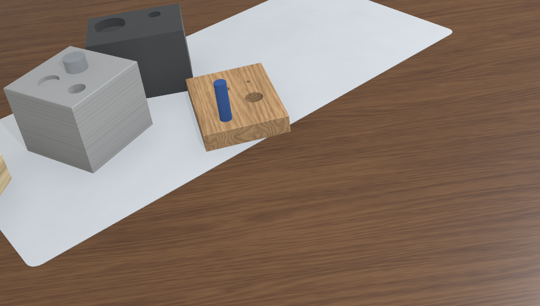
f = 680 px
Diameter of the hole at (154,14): 13 millimeters
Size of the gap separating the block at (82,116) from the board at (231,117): 40 millimeters
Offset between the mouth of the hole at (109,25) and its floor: 9 millimeters
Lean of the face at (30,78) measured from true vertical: 90°
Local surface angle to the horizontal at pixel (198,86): 0°
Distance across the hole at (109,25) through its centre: 32 millimeters
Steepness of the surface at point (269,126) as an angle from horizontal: 90°
